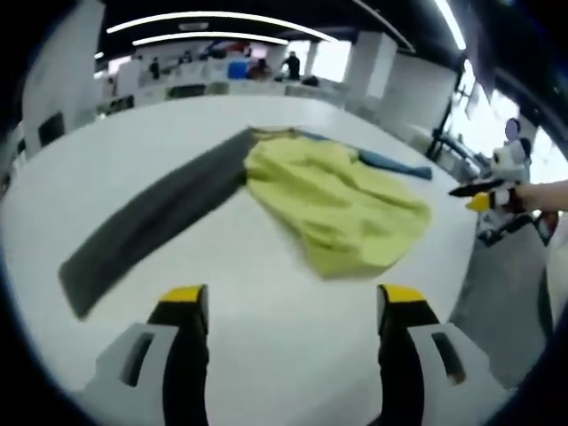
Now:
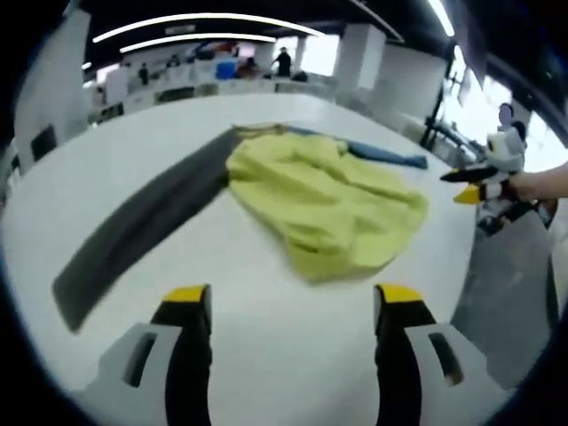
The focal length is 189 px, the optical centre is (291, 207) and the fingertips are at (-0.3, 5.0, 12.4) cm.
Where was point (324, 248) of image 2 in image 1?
[337, 246]
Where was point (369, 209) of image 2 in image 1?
[377, 213]
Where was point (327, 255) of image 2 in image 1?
[340, 252]
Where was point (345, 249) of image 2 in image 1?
[356, 248]
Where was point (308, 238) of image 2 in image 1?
[323, 236]
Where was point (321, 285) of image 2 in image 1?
[333, 280]
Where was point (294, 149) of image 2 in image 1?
[307, 153]
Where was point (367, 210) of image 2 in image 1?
[376, 215]
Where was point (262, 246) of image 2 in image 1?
[279, 242]
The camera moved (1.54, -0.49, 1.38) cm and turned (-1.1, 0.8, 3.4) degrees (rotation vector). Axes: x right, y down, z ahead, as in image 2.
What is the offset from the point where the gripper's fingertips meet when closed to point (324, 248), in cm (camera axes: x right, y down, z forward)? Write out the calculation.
Match in image 1: (337, 246)
Lens distortion: too large to triangulate
Depth by eye ~ 16.6 cm
Right of the camera = (x - centre x) * depth / focal length = (324 - 291) * 16.6 / 189 = 2.9 cm
Down from the camera = (y - centre y) * depth / focal length = (248 - 207) * 16.6 / 189 = 3.6 cm
Offset = (right, down, depth) - fingertips = (2.9, 3.6, 16.6) - (-0.3, 5.0, 12.4) = (3.2, -1.4, 4.2) cm
Would closing now pinch that exact spot? no
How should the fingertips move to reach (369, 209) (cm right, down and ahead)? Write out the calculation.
Match in image 1: (377, 213)
Lens distortion: small
Corrected for the turn = (377, 213) rotated by (1.1, -0.8, -3.4) degrees = (374, 204)
Parallax in x = 374 - 369 = 5 px, too small to triangulate
Depth by eye ~ 25.2 cm
Right of the camera ~ 11.1 cm
Down from the camera ~ 0.2 cm
Offset = (right, down, depth) - fingertips = (11.1, 0.2, 25.2) - (-0.3, 5.0, 12.4) = (11.4, -4.8, 12.8) cm
Would closing now pinch that exact spot? no
